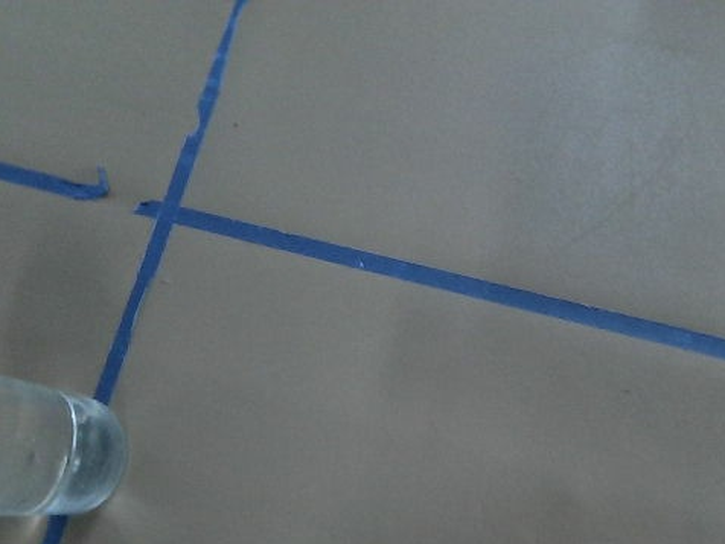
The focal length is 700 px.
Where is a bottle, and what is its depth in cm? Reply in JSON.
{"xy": [51, 448], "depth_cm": 31.1}
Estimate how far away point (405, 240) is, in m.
0.37
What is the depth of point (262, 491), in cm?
35.5
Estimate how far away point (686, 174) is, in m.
0.36
